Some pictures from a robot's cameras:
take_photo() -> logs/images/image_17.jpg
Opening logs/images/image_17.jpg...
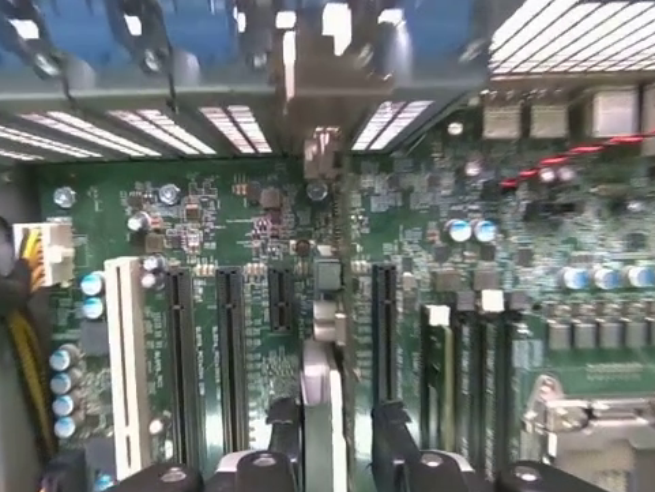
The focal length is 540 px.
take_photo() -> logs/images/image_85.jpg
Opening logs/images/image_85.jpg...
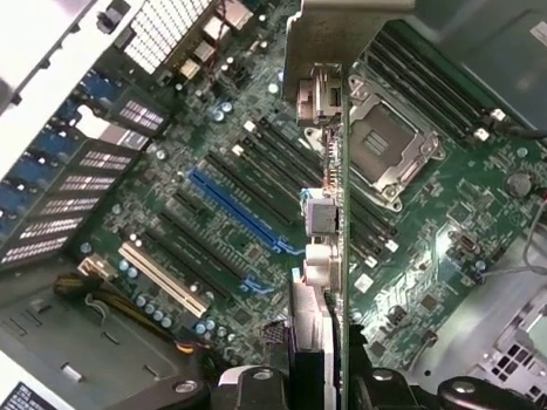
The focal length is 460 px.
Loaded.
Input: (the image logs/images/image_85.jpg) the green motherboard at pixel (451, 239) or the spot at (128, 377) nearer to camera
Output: The spot at (128, 377).
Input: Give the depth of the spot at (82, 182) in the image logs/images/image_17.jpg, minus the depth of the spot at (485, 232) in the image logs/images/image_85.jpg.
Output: -7 inches.
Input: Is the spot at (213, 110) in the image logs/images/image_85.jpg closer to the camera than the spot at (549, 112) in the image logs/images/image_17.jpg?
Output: No.
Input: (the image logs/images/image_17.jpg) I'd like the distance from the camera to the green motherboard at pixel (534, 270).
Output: Approximately 9 inches.
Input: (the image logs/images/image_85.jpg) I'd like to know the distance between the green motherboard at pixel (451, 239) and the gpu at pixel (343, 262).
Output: Approximately 11 inches.
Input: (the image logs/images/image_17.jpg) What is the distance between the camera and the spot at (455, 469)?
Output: Approximately 4 inches.
